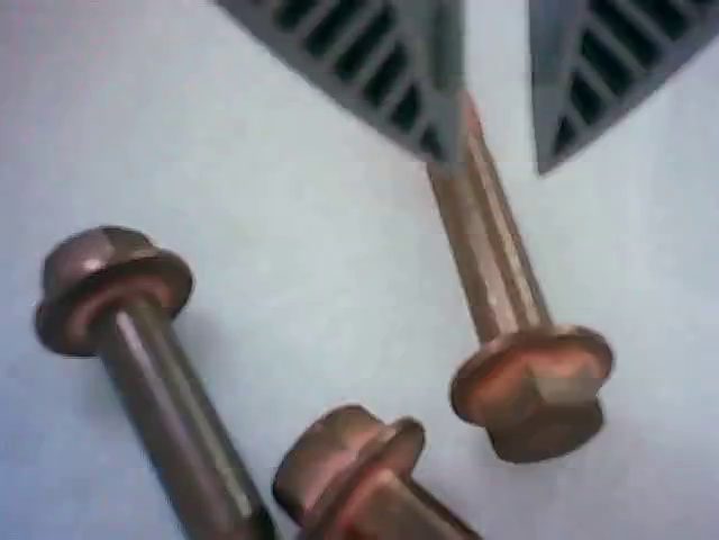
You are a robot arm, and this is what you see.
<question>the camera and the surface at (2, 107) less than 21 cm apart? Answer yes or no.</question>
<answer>yes</answer>
